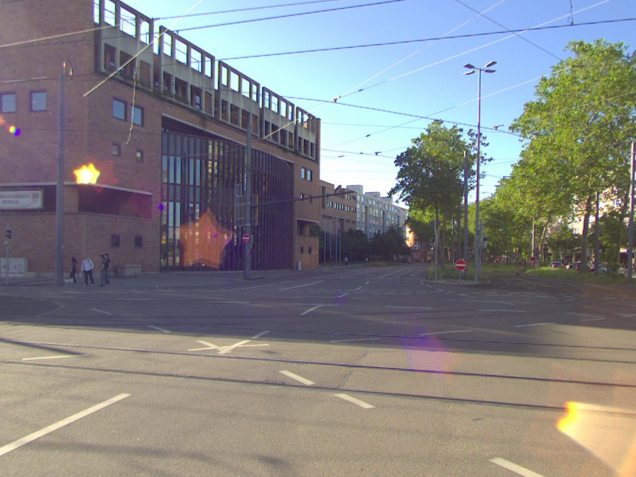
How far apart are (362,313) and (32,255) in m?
30.1

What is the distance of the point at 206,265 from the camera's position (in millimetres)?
44346

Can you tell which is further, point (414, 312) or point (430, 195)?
point (430, 195)

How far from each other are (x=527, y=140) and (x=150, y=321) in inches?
1909

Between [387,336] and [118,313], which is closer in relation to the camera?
[387,336]

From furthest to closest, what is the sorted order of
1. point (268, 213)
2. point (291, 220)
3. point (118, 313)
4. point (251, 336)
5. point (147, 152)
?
point (291, 220) > point (268, 213) > point (147, 152) > point (118, 313) > point (251, 336)

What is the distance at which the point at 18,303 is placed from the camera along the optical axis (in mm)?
13941

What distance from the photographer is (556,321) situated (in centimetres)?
1252

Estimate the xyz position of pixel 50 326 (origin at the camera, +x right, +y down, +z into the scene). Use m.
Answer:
(-5.46, 1.73, 9.86)

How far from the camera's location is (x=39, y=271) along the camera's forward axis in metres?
34.6

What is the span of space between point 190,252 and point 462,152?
86.4 ft

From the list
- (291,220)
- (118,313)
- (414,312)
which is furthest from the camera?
(291,220)

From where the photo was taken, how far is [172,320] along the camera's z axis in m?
11.5

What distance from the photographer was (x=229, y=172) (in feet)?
152

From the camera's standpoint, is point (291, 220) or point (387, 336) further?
point (291, 220)

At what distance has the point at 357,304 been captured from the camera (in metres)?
16.2

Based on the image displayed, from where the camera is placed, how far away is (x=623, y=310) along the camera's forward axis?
16.5 meters

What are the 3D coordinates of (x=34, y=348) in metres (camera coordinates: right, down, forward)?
(-4.44, 1.65, 7.54)

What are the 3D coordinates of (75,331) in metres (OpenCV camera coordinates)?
(-4.66, 1.71, 9.33)

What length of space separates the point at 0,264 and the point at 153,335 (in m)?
32.2

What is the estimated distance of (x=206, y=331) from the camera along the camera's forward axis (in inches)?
388

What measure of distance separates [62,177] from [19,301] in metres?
22.2

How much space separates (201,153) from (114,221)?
10753mm
